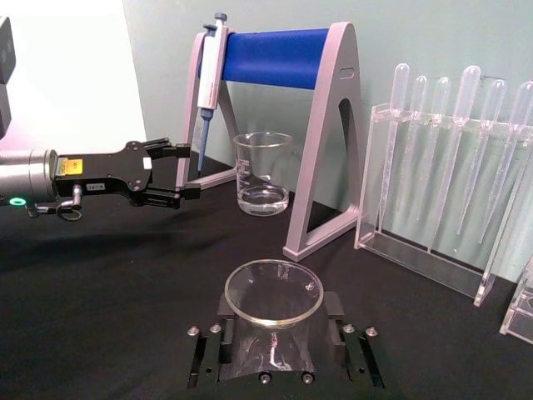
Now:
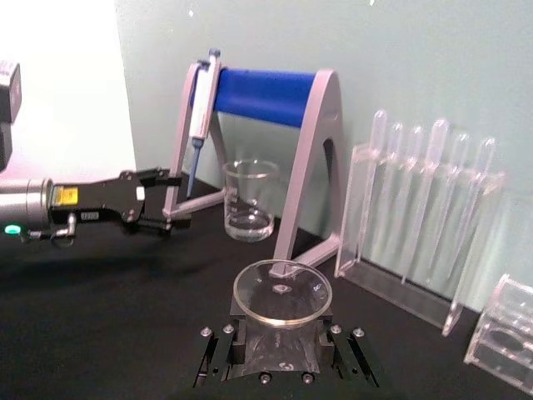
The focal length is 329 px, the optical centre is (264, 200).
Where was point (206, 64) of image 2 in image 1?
[213, 29]
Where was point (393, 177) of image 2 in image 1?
[417, 138]
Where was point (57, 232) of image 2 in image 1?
[62, 203]
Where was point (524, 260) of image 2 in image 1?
out of view
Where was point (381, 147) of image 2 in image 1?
[403, 104]
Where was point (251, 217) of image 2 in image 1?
[264, 192]
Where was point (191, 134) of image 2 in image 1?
[200, 105]
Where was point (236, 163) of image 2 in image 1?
[247, 136]
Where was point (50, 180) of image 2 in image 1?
[53, 151]
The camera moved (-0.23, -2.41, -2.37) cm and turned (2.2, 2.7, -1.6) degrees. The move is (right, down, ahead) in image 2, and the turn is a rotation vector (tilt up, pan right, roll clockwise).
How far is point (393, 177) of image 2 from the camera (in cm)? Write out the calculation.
In image 1: (417, 138)
Lens distortion: small
Without the rotation = (417, 138) rotated by (-2.2, -2.7, 1.6) degrees = (399, 156)
Shift in y = 156 − 177 = -21 px
Pixels from centre = 156 − 200 = -44 px
Depth = (focal length × move down − pixels from centre × move ahead) ÷ shift = (329 × (-2.41) − (-44) × (-2.37)) ÷ (-21) = (-792.89 − 104.28) ÷ (-21) = -897.17 ÷ (-21) = 42.7 cm
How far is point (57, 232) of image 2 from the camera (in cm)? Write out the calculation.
In image 1: (62, 203)
Lens distortion: small
Without the rotation = (62, 203) rotated by (-2.2, -2.7, 1.6) degrees = (40, 210)
Shift in y = 210 − 232 = -22 px
Pixels from centre = 210 − 200 = 10 px
Depth = (focal length × move down − pixels from centre × move ahead) ÷ shift = (329 × (-2.41) − 10 × (-2.37)) ÷ (-22) = (-792.89 − (-23.7)) ÷ (-22) = -769.19 ÷ (-22) = 35.0 cm
